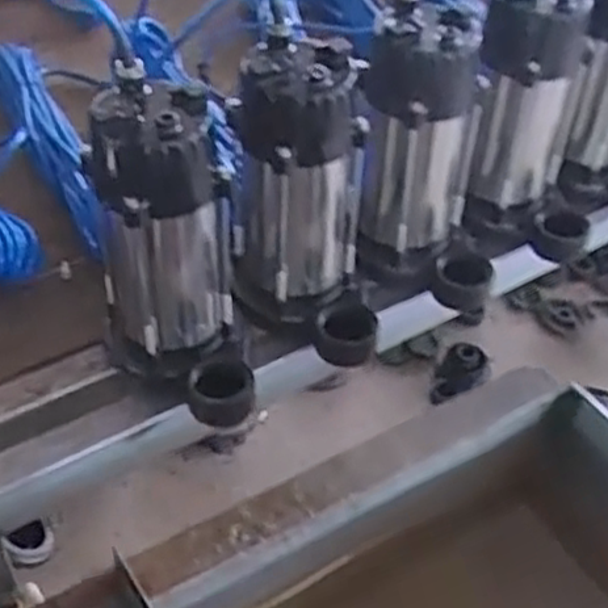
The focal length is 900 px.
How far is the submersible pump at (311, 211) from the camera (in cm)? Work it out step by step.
Edge pixels: (284, 15), (301, 333)
Physical span ≈ 26.1 cm
Span in pixels = √((301 - 284)² + (333 - 15)²) = 318 px
Depth = focal length · physical span / span in pixels = 900 · 26.1 / 318 = 73.9 cm
